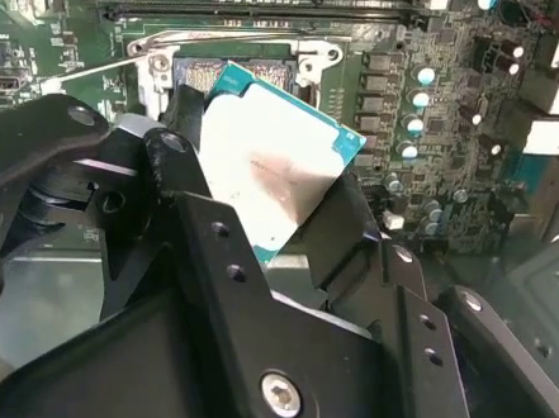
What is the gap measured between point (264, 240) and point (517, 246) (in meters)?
0.19

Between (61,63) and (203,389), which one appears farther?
(61,63)

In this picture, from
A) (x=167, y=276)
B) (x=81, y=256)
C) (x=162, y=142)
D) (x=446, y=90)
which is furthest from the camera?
(x=81, y=256)

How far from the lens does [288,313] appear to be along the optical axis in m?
0.09

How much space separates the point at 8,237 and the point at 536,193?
0.874ft

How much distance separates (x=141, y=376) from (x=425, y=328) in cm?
5.5

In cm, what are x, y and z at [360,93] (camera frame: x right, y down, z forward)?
(4.1, -5.9, 25.6)

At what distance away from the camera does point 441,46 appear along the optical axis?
0.25 metres

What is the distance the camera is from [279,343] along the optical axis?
2.79 inches

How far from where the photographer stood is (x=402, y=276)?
0.379ft

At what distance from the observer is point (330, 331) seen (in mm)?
90

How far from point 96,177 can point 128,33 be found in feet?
0.50

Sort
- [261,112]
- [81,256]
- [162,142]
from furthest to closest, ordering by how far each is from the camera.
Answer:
[81,256]
[261,112]
[162,142]

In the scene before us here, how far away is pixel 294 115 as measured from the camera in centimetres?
13.6

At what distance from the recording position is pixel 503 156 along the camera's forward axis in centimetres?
28.4

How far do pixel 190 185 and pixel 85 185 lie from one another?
0.074 ft

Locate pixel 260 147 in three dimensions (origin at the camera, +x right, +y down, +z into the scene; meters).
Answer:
(-0.005, -0.017, 0.138)

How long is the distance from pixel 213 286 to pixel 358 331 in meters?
0.04

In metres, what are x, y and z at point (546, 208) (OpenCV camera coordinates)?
(0.138, -0.001, 0.273)

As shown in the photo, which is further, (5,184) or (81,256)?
(81,256)

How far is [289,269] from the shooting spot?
302 millimetres

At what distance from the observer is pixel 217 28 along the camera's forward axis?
0.755ft

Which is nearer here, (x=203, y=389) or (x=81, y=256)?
(x=203, y=389)
